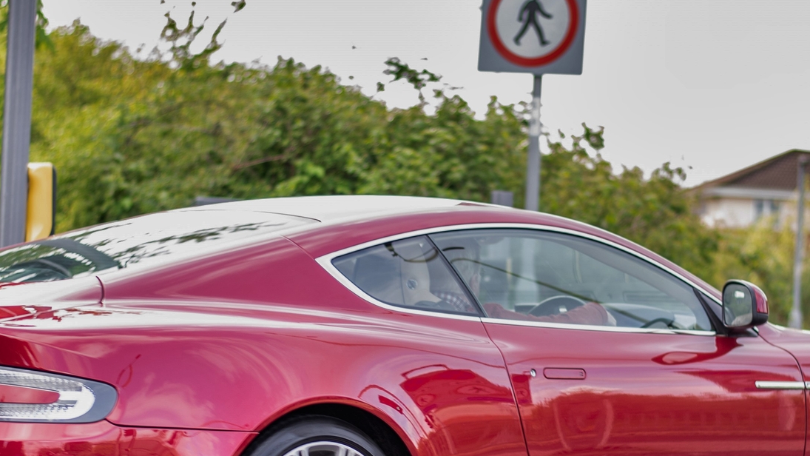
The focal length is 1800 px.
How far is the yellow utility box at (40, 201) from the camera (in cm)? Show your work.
Edges: (42, 162), (39, 239)
Actual size ≈ 38.7 cm
Size in the image = sqrt((42 - 39)^2 + (239 - 162)^2) = 77 px
Depth = focal length * actual size / size in the image = 1800 * 38.7 / 77 = 904.7 cm
